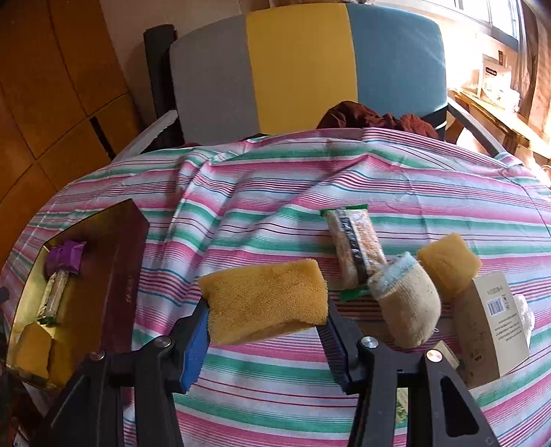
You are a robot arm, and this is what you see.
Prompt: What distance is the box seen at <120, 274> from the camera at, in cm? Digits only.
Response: 20.9

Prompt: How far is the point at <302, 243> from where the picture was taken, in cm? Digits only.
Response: 25.7

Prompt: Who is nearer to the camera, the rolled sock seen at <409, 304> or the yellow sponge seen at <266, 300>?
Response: yellow sponge

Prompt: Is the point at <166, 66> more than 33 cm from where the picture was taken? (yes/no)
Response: yes

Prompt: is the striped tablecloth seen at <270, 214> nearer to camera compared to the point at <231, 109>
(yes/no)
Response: yes

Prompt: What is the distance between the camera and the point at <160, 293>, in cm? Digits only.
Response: 22.2

